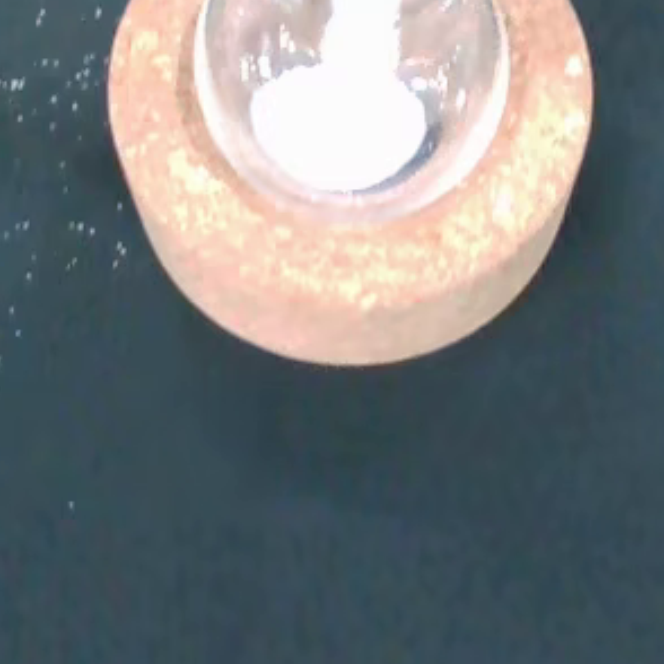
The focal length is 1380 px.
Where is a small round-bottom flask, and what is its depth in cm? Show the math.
Pixel: (353, 57)
Opposite edges: (204, 9), (495, 9)
Size in the image = 495 - 204 = 291 px
Real size ~ 4.5 cm
Distance from the camera = focal length * real size / size in the image = 1380 * 4.5 / 291 = 21.3 cm
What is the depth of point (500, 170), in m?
0.220
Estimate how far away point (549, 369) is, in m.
0.240
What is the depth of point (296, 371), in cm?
23.8
